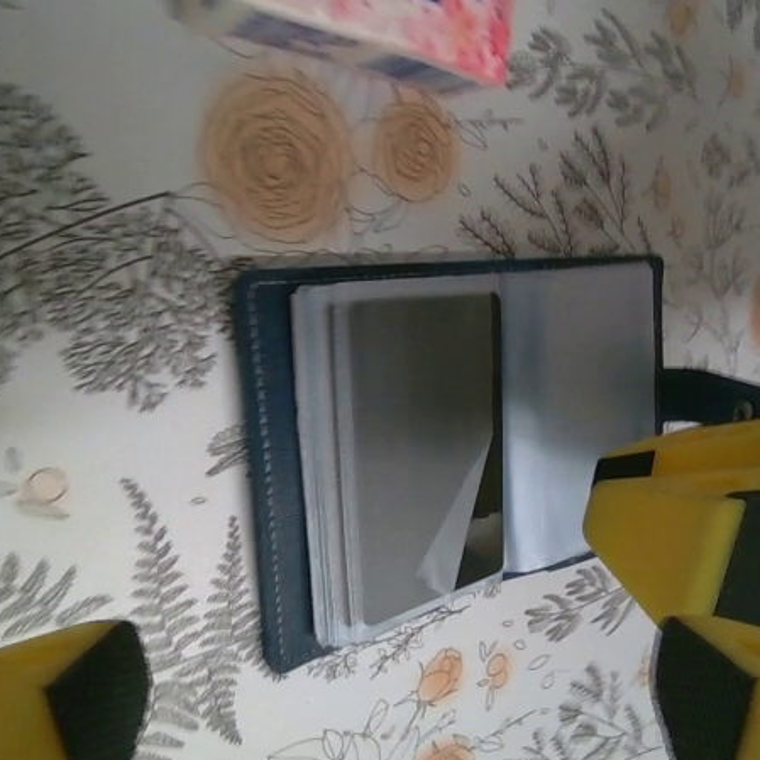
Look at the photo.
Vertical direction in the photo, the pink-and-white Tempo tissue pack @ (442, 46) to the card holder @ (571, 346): down.
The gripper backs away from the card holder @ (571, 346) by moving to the left.
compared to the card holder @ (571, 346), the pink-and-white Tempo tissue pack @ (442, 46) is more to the left in this shot.
